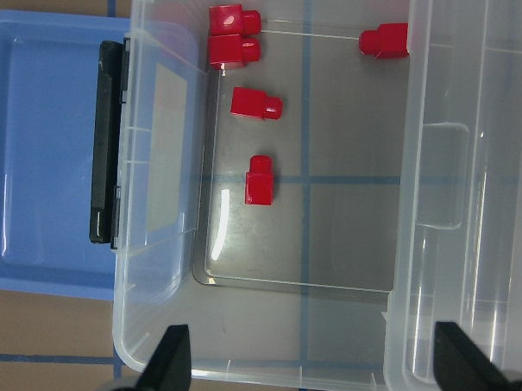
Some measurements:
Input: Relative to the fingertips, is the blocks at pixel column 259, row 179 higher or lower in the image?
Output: Higher.
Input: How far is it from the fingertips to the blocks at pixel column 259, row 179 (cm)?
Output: 30.4 cm.
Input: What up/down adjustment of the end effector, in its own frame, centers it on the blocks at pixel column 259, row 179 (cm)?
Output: Up 3.4 cm.
